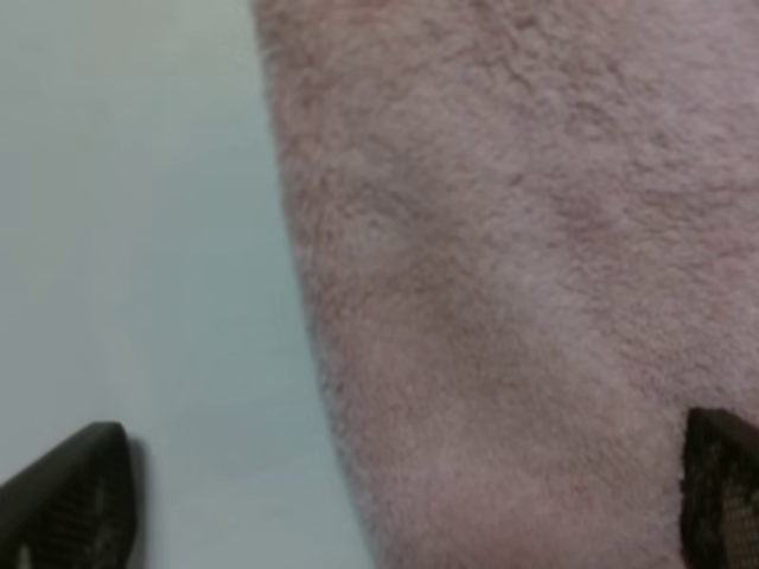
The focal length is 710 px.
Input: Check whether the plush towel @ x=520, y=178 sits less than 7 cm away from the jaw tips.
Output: yes
